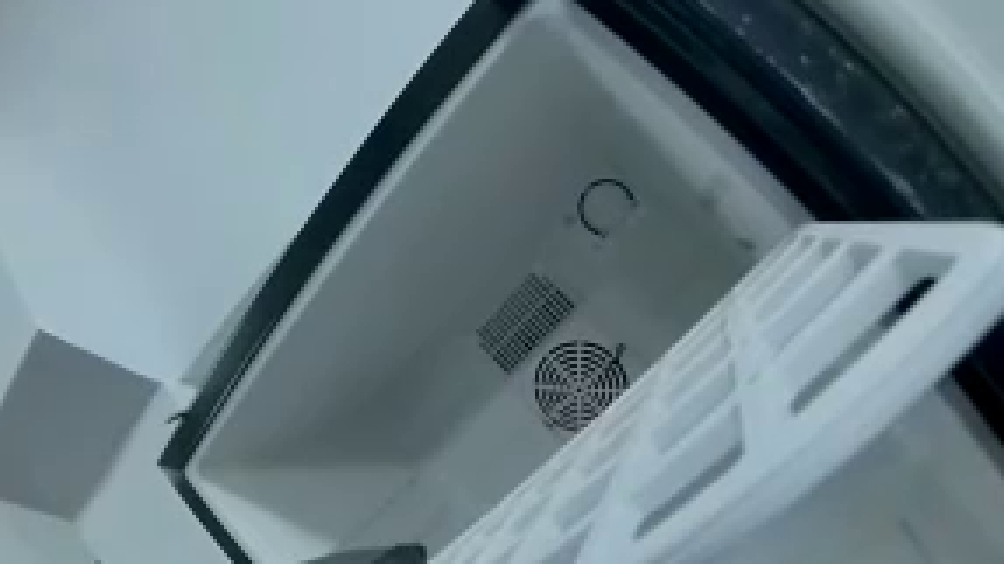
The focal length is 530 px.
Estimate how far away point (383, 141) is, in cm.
23.9
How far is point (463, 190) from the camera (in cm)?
28.8
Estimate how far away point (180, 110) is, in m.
0.762
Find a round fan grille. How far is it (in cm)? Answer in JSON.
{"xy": [578, 380], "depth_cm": 42.9}
